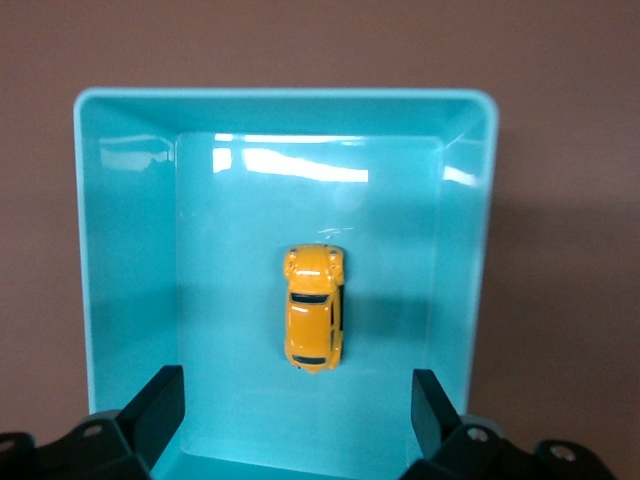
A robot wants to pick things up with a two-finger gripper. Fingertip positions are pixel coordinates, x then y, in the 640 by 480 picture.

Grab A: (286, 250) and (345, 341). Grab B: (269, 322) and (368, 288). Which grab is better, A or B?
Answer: B

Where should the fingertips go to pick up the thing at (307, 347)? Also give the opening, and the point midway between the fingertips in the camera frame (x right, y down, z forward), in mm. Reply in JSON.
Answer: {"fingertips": [[280, 307], [355, 307]], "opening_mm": 63, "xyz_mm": [-5, 52, 319]}

